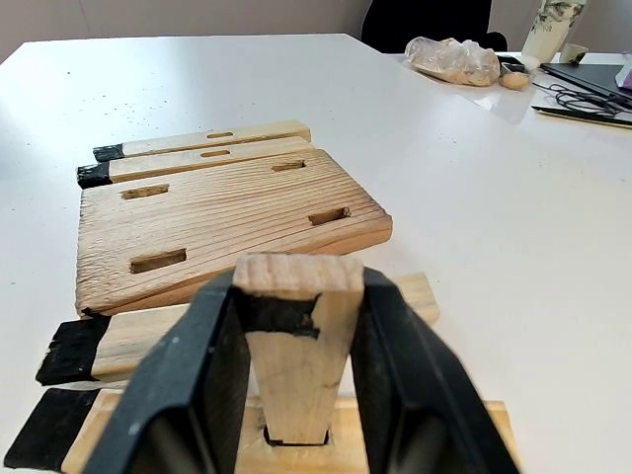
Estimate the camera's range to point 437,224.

0.260 m.

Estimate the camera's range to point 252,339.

0.080 m.

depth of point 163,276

0.178 m.

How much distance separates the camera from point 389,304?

0.069 m.

